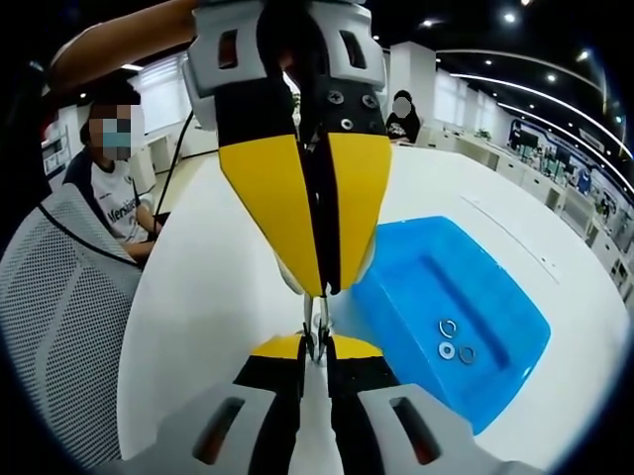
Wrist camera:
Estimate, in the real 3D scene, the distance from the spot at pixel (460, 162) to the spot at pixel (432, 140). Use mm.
3475 millimetres
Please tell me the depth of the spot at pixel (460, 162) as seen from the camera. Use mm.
656 millimetres
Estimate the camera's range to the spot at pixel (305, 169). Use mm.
54 millimetres
